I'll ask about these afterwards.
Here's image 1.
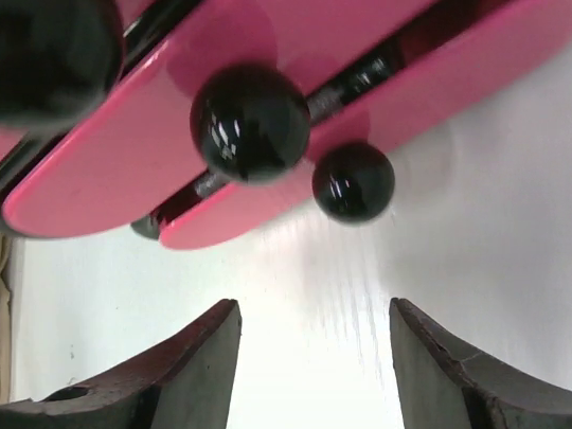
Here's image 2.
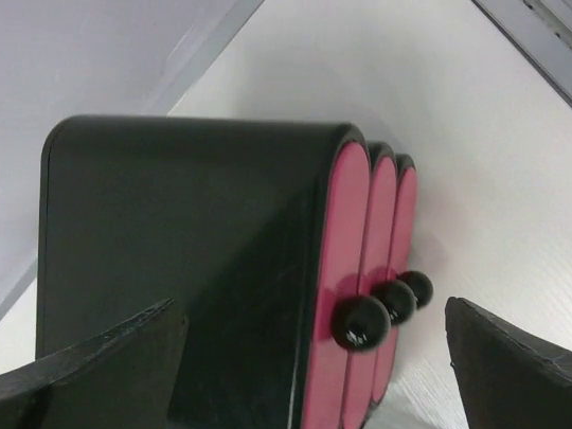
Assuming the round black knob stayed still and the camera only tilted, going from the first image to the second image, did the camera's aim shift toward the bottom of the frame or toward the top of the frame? toward the top of the frame
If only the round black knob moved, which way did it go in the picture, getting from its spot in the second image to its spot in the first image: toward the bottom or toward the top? toward the top
